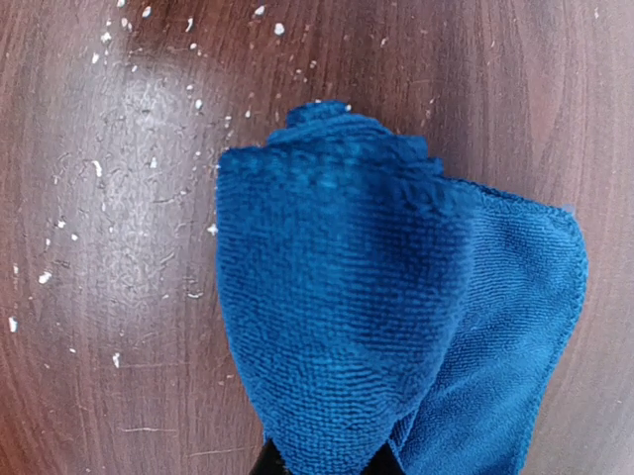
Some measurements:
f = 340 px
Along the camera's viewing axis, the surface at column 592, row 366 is 0.131 metres out.
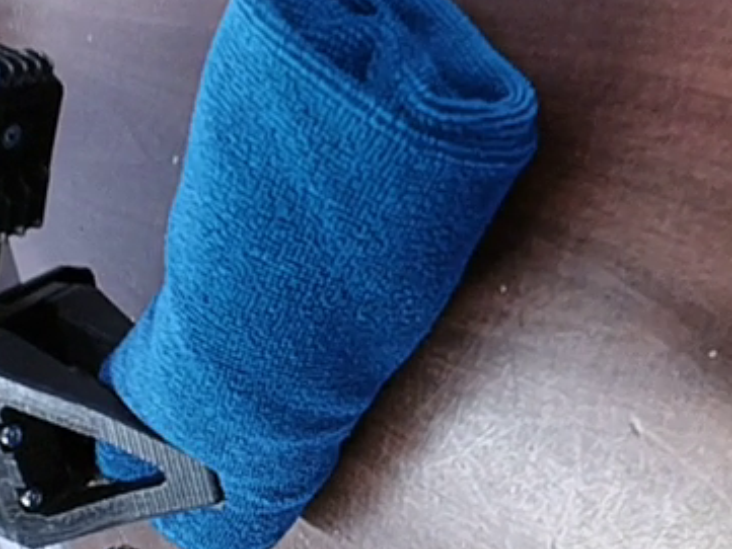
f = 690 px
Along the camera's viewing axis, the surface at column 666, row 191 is 0.116 metres out.
